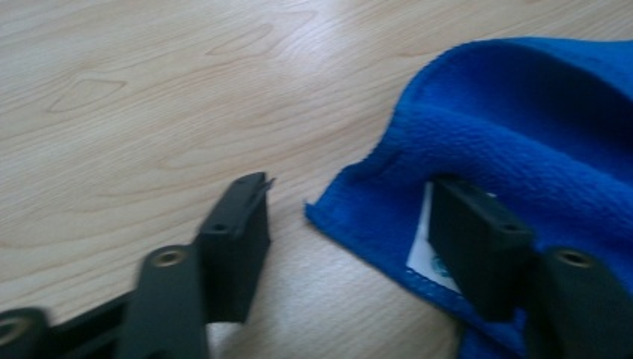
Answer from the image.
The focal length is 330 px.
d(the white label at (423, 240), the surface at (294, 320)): 44 mm
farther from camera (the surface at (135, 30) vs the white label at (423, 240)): the surface at (135, 30)
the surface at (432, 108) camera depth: 83 mm
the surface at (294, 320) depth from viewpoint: 95 mm
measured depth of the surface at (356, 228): 105 mm
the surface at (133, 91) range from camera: 138 mm
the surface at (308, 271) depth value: 103 mm
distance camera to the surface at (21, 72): 142 mm
